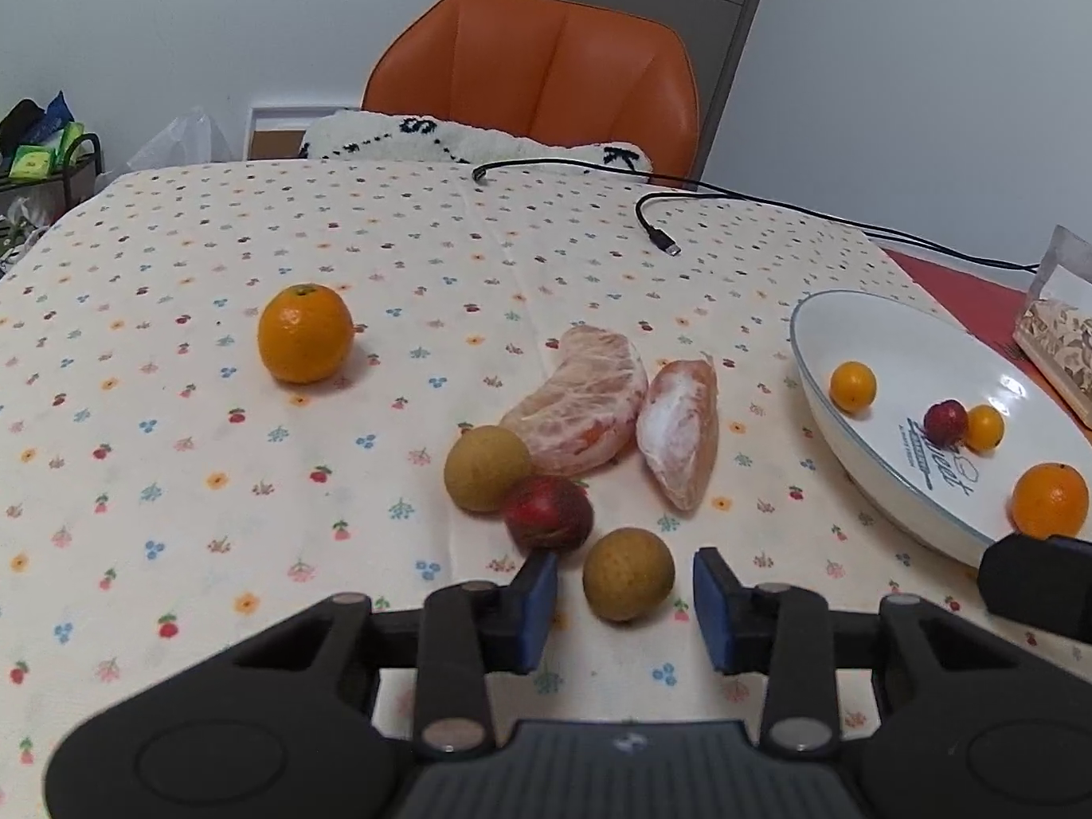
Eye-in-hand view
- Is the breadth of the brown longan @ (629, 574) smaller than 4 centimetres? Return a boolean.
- true
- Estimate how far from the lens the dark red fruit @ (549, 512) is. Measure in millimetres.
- Looks like 165 millimetres.
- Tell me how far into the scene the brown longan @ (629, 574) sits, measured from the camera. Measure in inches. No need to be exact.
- Maybe 6 inches.
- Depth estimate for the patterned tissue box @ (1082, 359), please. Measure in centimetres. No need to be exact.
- The patterned tissue box @ (1082, 359) sits about 40 centimetres away.
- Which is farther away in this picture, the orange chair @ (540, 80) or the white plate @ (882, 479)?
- the orange chair
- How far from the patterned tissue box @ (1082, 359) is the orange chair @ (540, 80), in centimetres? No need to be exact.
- It comes to 78 centimetres.
